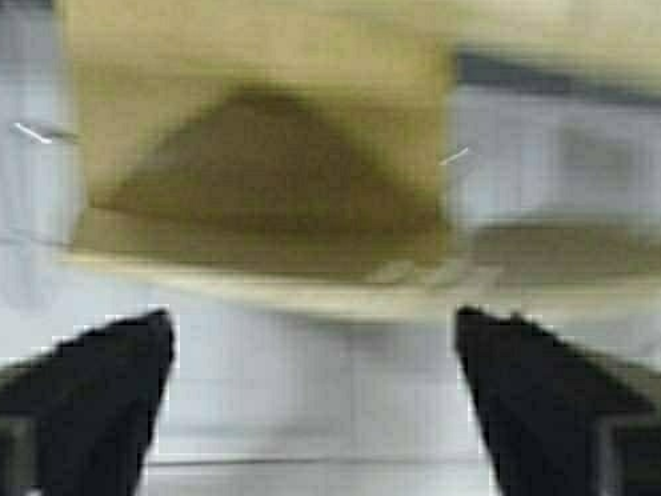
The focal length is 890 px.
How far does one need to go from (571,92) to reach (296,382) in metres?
0.615

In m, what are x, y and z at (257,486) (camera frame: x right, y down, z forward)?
(-0.097, 0.319, 1.167)

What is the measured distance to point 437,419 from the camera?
124.7 centimetres

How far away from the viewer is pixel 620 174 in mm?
1374

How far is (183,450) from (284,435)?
5.40 inches

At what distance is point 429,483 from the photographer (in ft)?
4.077

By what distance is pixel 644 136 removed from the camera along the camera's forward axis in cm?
139.3

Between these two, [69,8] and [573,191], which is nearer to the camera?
[69,8]

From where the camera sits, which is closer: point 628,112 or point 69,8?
point 69,8

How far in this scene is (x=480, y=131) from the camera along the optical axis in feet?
4.288

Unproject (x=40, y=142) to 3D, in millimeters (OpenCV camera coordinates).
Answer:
(-365, -133, 1118)

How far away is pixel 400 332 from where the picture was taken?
1.243 meters

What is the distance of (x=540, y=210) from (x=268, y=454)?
538mm

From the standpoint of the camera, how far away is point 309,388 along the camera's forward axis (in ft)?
3.924

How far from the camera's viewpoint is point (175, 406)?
113.8 centimetres

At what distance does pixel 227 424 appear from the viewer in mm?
1159

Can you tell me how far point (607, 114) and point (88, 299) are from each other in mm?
827

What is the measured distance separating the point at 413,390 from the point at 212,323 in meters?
0.302

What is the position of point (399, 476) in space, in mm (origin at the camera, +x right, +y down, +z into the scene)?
(97, 323, 1228)

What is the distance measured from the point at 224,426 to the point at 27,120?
464 millimetres
